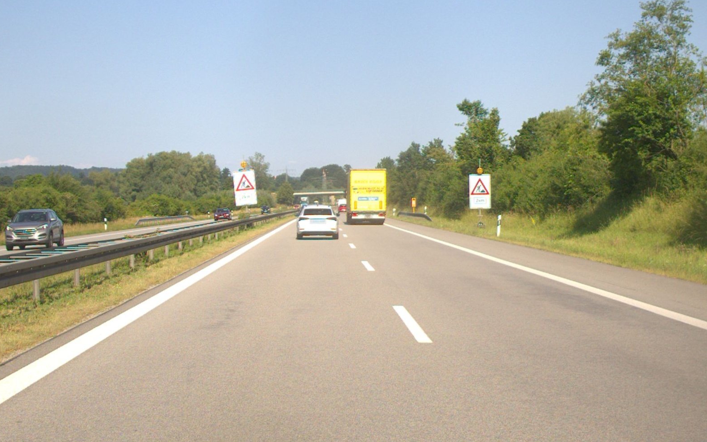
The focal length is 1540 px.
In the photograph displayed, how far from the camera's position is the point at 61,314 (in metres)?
20.0

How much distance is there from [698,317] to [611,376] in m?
6.89

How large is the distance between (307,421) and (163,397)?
165cm

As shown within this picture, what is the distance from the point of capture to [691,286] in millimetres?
27529

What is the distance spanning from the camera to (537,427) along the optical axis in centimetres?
1046

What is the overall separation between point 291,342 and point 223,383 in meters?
3.67

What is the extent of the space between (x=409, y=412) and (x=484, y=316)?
9.52m

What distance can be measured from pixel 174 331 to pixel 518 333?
13.1ft

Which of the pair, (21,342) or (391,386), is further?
(21,342)

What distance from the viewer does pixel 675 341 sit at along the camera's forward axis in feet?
55.3

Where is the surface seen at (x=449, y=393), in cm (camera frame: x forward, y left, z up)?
(1225, -76, -136)

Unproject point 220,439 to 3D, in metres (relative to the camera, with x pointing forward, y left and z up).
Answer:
(9.86, 0.85, -1.39)

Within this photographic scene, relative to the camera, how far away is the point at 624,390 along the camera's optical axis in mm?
12466

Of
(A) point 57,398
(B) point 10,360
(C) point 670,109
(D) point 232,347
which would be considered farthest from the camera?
(C) point 670,109

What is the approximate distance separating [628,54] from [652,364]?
43.8 meters

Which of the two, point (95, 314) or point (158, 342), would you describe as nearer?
point (158, 342)

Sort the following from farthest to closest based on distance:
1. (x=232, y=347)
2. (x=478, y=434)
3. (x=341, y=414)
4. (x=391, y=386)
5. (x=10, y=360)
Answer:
(x=232, y=347) → (x=10, y=360) → (x=391, y=386) → (x=341, y=414) → (x=478, y=434)

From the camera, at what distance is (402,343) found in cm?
1643

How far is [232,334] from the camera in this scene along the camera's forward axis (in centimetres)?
1734

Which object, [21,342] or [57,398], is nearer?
[57,398]

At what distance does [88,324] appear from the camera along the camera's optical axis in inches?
743

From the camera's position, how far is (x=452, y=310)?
21.3 meters

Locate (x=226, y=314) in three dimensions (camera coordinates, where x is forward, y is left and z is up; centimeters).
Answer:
(2053, 170, -123)
